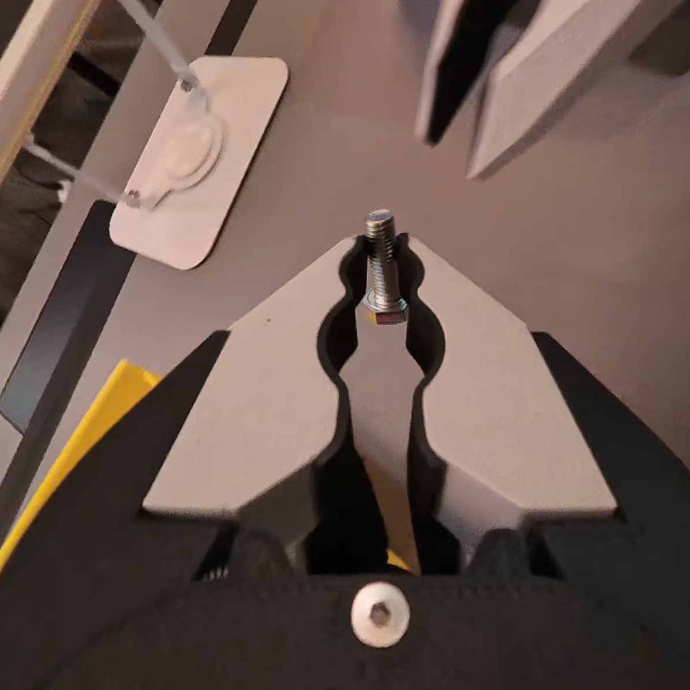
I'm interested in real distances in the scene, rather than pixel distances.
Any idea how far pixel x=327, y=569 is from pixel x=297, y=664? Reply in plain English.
The estimated distance from pixel x=297, y=664 to pixel x=327, y=569 is 278 mm.
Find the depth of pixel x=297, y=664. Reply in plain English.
In this image, the depth of pixel x=297, y=664 is roughly 50 mm.
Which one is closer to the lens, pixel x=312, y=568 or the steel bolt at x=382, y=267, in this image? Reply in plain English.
Between pixel x=312, y=568 and the steel bolt at x=382, y=267, the one that comes first in depth is the steel bolt at x=382, y=267.
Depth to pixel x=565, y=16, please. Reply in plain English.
In this image, the depth of pixel x=565, y=16 is roughly 88 mm.
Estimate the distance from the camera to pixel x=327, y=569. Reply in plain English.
The camera is separated from pixel x=327, y=569 by 308 mm.
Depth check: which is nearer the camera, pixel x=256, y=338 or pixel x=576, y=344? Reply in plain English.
Pixel x=256, y=338 and pixel x=576, y=344 differ in depth, and the closer of them is pixel x=256, y=338.
